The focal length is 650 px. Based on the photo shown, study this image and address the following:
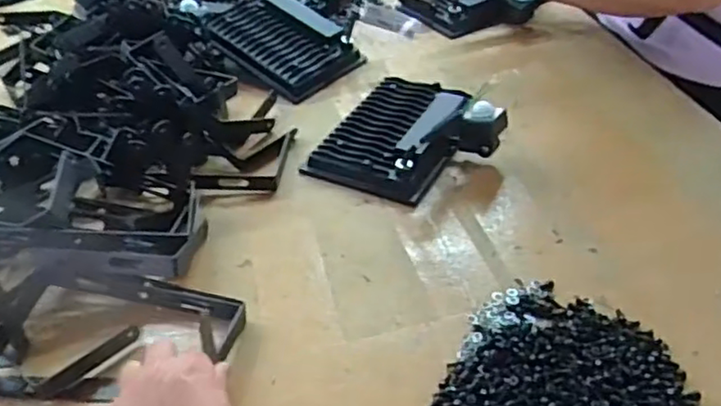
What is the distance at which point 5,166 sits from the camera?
630 mm

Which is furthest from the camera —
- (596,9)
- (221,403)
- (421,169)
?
(596,9)

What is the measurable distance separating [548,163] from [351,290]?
251 mm

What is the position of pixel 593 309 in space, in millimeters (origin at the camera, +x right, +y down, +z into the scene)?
(180, 82, 505)

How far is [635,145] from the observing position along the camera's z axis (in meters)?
0.662

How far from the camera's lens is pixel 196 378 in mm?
403

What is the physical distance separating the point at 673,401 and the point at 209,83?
50.2cm

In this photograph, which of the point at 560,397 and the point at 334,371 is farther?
the point at 334,371

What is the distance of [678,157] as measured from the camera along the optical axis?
636 millimetres

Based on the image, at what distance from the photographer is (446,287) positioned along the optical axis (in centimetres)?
54.0

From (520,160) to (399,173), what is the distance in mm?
131

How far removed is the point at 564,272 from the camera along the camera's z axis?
0.542 m

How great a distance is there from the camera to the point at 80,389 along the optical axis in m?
0.487

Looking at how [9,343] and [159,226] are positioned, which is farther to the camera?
[159,226]

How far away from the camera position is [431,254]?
0.570 metres

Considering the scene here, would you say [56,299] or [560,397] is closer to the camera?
[560,397]

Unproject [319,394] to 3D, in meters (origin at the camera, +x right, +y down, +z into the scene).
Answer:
(-0.030, 0.138, 0.471)

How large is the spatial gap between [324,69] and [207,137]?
18.4cm

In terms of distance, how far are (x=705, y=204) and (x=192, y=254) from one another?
458 mm

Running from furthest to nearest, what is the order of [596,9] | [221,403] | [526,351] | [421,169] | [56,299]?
[596,9] → [421,169] → [56,299] → [526,351] → [221,403]

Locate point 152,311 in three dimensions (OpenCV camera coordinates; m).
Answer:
(-0.174, 0.091, 0.549)

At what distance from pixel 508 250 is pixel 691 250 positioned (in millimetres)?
148

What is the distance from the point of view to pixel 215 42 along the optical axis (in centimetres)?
81.2
